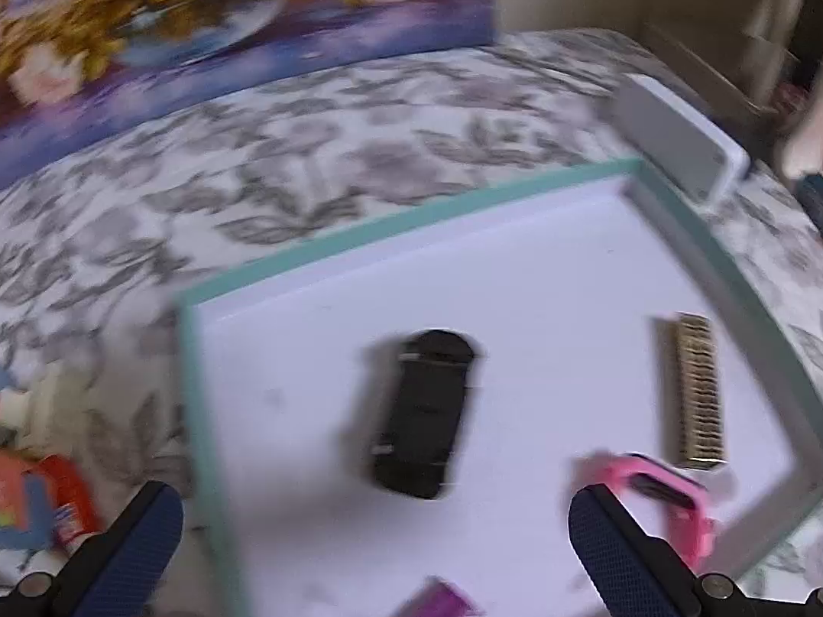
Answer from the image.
Q1. For a 20 mm opening, is the black car at (424, 413) narrow enough?
A1. no

Q2. In this picture, how far from the camera is the teal tray at (737, 298)? I need it in millimetres.
A2. approx. 207 mm

Q3. Guess how far the black car at (424, 413) is from the lens. I need it in millimetres.
A3. approx. 189 mm

Q4. What distance separates the teal tray at (737, 298) from the black car at (424, 413)? I need it in millimetres.
A4. approx. 196 mm

